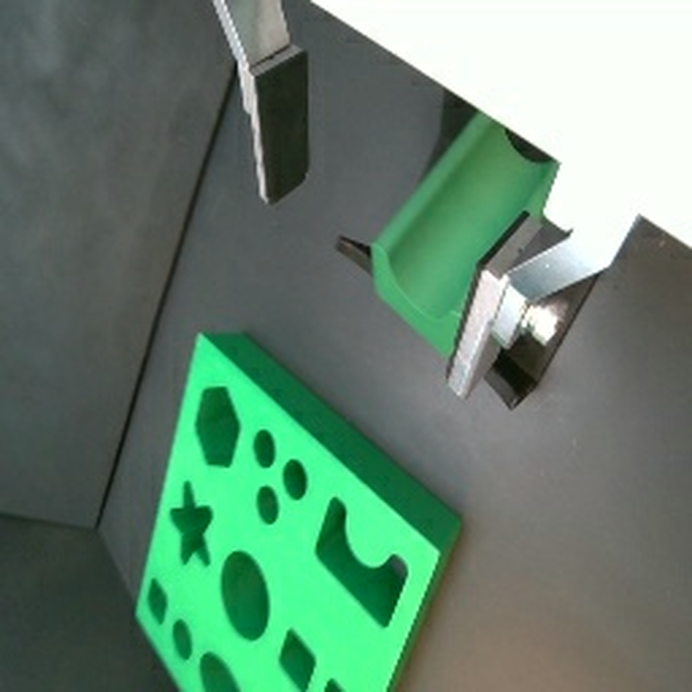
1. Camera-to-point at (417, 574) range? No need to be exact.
about 255 millimetres
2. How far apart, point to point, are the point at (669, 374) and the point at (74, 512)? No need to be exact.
about 599 millimetres
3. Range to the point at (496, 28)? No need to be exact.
about 70 millimetres
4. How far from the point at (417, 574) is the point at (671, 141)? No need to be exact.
about 233 millimetres
